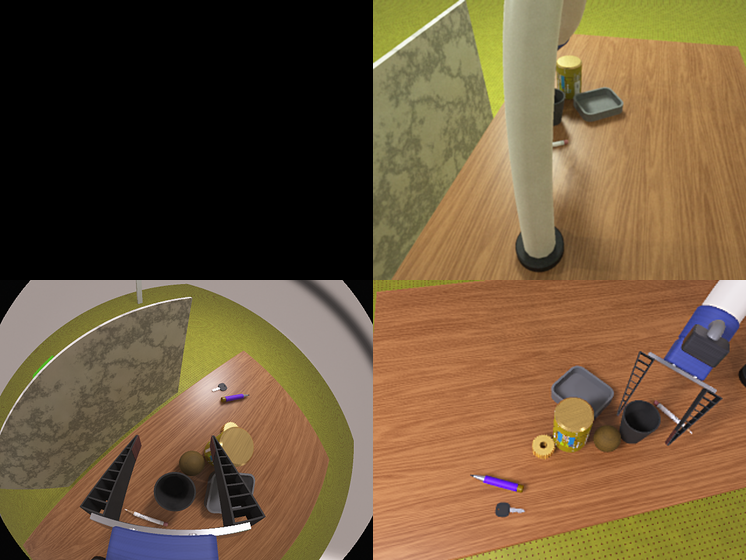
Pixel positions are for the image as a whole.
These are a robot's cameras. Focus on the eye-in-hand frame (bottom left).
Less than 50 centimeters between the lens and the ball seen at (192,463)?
Yes

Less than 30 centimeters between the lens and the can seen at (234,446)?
Yes

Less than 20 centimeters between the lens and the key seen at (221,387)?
No

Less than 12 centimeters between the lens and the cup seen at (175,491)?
No

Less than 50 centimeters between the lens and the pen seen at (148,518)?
Yes

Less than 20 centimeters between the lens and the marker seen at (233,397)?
No

